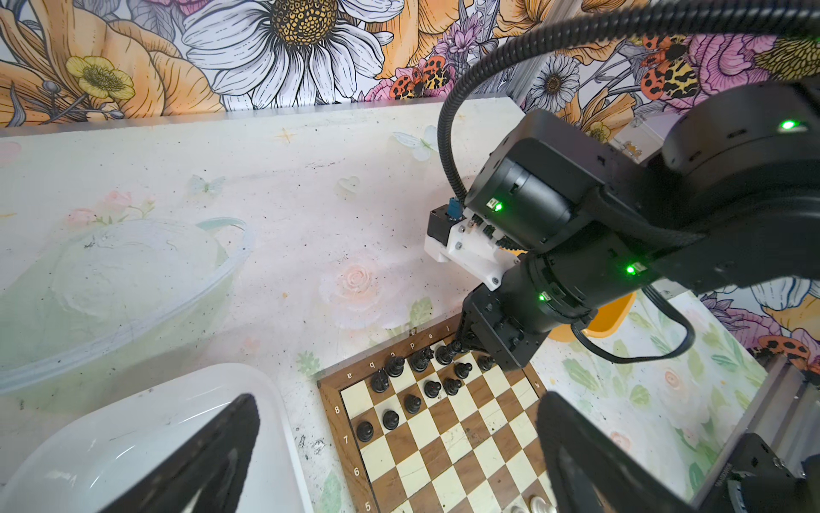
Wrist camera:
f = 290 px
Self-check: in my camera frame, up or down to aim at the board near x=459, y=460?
down
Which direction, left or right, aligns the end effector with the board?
right
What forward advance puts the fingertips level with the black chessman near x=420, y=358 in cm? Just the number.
16.8
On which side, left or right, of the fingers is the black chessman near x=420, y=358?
right
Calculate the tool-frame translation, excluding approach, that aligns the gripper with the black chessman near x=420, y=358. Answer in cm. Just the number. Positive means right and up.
(2.5, -15.5)
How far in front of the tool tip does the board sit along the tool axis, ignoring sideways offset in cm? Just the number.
10.3
